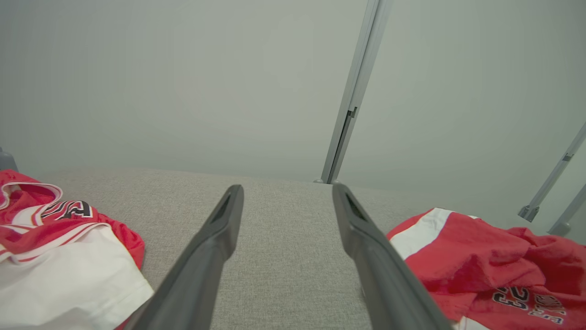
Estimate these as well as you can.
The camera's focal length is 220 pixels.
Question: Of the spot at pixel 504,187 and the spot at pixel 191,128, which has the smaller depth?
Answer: Pretty sure it's the spot at pixel 191,128.

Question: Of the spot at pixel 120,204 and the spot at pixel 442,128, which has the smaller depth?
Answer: Pretty sure it's the spot at pixel 120,204.

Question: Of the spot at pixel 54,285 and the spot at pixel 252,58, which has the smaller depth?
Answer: Pretty sure it's the spot at pixel 54,285.

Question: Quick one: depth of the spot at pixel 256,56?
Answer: Its depth is about 59.2 centimetres.

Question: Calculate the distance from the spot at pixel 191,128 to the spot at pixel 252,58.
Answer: It's about 25.9 centimetres.

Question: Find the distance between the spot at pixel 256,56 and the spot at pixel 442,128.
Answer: Estimated: 67.0 centimetres.

